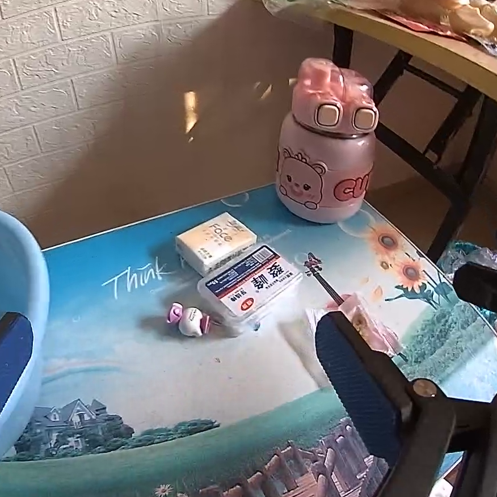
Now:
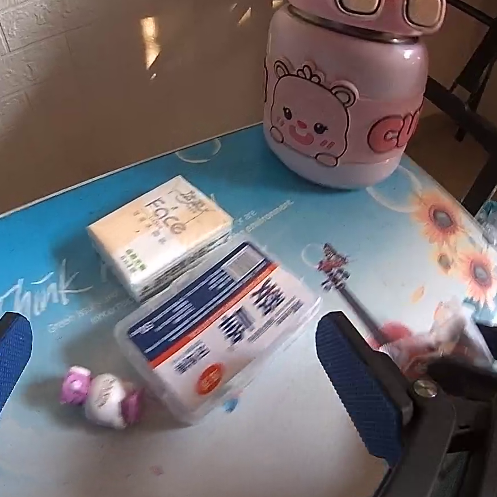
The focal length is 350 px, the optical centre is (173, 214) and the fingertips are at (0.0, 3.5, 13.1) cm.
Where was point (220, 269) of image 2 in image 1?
[251, 257]
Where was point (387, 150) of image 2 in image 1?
[346, 199]
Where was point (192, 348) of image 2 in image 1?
[238, 290]
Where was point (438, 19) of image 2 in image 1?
[373, 124]
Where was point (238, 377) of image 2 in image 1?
[260, 308]
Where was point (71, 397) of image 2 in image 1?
[173, 318]
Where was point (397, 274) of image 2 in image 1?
[351, 270]
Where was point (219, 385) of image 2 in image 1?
[252, 307]
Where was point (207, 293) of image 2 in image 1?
[245, 267]
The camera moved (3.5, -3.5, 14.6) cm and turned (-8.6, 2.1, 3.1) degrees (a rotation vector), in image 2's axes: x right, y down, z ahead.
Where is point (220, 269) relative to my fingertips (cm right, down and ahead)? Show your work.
In image 1: (251, 257)
Lens distortion: small
Without the rotation = (251, 257) rotated by (8.6, -2.1, -3.1) degrees = (238, 200)
Shift in y = 200 - 269 = -69 px
Pixels from centre = 200 - 214 = -14 px
Depth = (focal length * move down - pixels from centre * move ahead) / shift = (350 * (-3.5) - (-14) * 14.6) / (-69) = (-1225 - (-204.4)) / (-69) = -1020.6 / (-69) = 14.8 cm
Right of the camera = (x - centre x) * depth / focal length = (220 - 173) * 14.8 / 350 = 2.0 cm
Down from the camera = (y - centre y) * depth / focal length = (269 - 214) * 14.8 / 350 = 2.3 cm
From the fingertips = (right, down, depth) - fingertips = (2.0, 2.3, 14.8) - (0.0, 3.5, 13.1) = (2.0, -1.2, 1.7) cm
Between the fingers? no
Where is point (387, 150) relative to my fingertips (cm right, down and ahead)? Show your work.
In image 1: (346, 199)
Lens distortion: too large to triangulate
Estimated depth ~ 17.3 cm
Right of the camera ~ 12.4 cm
Down from the camera ~ -3.7 cm
From the fingertips = (right, down, depth) - fingertips = (12.4, -3.7, 17.3) - (0.0, 3.5, 13.1) = (12.4, -7.2, 4.2) cm
Between the fingers? no
